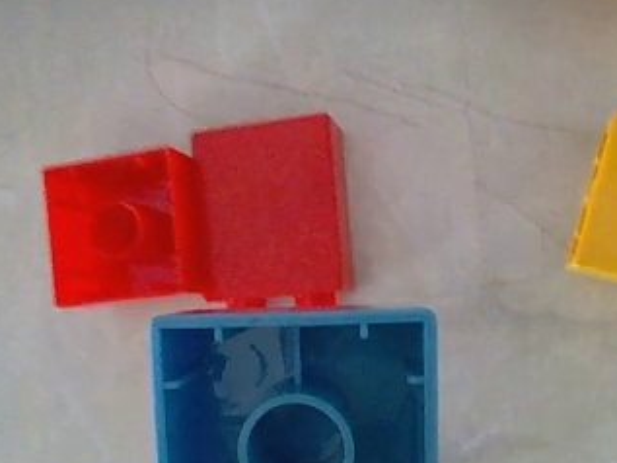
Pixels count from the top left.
The blue rectangular plastic lego brick @ (296, 415) is how far from the camera?
=> 3.4 inches
Range to the spot at (234, 141)?
=> 6.6 inches
distance from camera to the spot at (322, 41)?
=> 7.2 inches
The spot at (510, 428) nearer to the lens than the spot at (61, 395)? Return a boolean.
=> true
